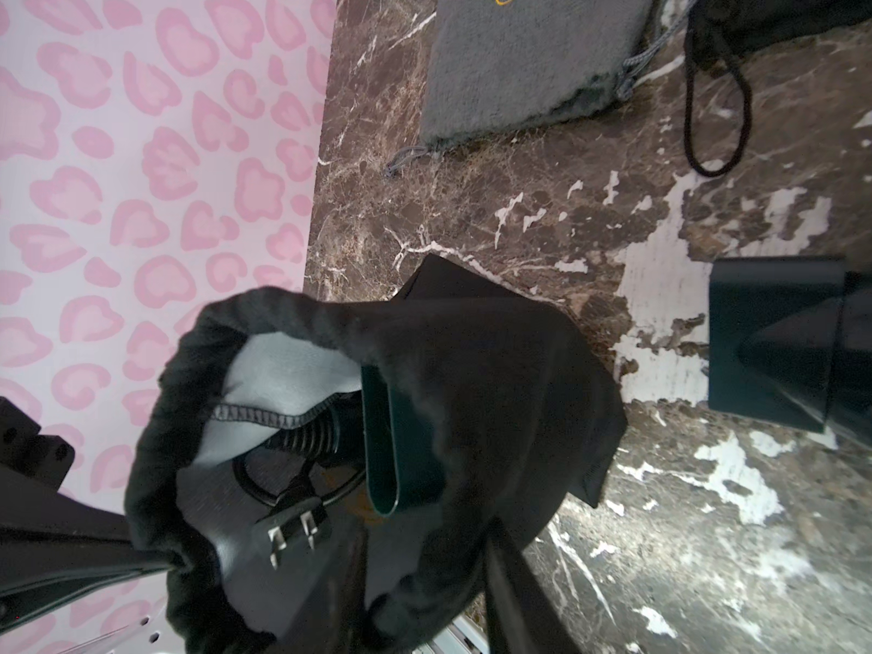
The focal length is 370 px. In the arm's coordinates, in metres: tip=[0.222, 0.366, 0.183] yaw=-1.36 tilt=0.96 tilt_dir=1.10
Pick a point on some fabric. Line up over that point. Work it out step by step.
Fabric: at (525, 62)
Spot straight below the gripper: (651, 441)
Gap right in the image: about -0.072 m
Gap up in the image: about 0.254 m
Image right, in the arm's axes = (cos(yaw), sin(yaw)) = (cos(-1.36), sin(-1.36)) = (0.209, -0.978)
Image up, in the arm's axes = (-sin(yaw), cos(yaw)) = (0.978, 0.209)
Move = gap right * image right + gap up * image up = -0.072 * (0.209, -0.978) + 0.254 * (0.978, 0.209) = (0.233, 0.124) m
New position = tip + move = (0.222, 0.366) + (0.233, 0.124) = (0.455, 0.490) m
Distance to move = sqrt(0.233^2 + 0.124^2) = 0.264 m
Lined up before the move (within 0.02 m)? 0.264 >= 0.02, so no
